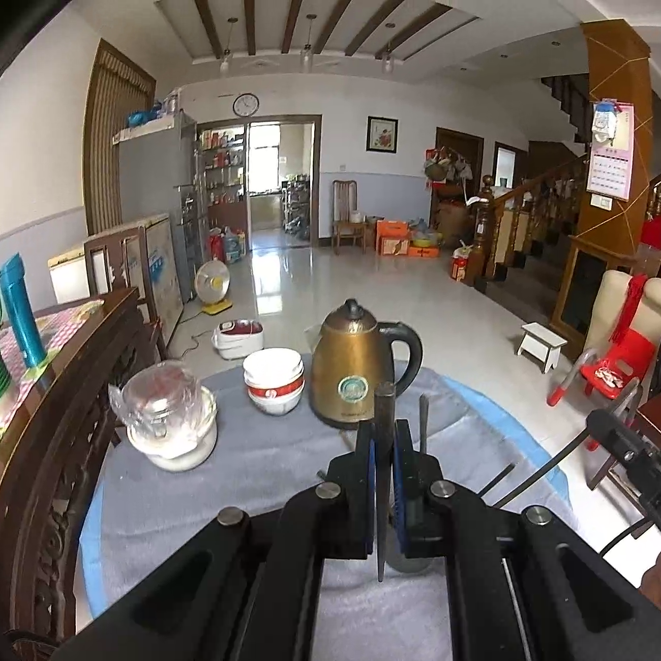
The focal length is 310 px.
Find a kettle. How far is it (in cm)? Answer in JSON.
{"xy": [358, 366], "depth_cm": 53.3}
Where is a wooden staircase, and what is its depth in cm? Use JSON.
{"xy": [546, 214], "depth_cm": 298.5}
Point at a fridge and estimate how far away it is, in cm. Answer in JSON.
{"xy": [155, 188], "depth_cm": 189.1}
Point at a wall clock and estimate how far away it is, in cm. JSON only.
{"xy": [246, 104], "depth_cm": 299.4}
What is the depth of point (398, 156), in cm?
409.7
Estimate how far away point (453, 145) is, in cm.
422.3
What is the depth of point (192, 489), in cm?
42.4
